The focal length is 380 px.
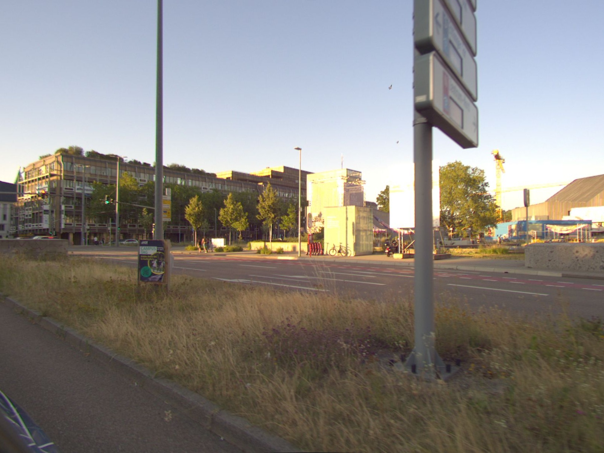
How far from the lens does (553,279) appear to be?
50.3 ft

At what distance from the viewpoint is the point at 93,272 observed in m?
11.5

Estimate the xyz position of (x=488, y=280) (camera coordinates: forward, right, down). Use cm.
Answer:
(1415, 713, 200)

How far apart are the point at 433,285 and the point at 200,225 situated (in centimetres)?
3915

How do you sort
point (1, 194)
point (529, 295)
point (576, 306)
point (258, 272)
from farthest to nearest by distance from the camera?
point (1, 194) → point (258, 272) → point (529, 295) → point (576, 306)

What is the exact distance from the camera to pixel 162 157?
8072 mm

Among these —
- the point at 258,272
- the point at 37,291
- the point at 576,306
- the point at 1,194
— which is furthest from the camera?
the point at 1,194

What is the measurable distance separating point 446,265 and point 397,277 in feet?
26.5

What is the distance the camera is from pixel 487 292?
1023cm

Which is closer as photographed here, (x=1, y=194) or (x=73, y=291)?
(x=73, y=291)

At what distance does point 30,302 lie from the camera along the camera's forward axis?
295 inches

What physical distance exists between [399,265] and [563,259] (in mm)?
8574

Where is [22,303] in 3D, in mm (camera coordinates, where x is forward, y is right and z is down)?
(7493, -5417, 1446)

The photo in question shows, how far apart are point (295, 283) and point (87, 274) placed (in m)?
5.81

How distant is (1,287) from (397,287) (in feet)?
33.9

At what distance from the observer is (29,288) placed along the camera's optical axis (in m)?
8.77

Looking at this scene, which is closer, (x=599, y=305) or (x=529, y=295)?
(x=599, y=305)

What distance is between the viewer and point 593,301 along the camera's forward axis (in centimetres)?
898

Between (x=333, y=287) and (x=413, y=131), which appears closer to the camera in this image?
(x=413, y=131)

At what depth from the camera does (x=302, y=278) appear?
13.8 meters

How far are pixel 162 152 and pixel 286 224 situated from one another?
215ft

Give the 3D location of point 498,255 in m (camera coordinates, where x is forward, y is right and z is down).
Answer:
(30.34, 16.14, 2.27)

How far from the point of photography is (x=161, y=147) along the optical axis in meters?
8.04
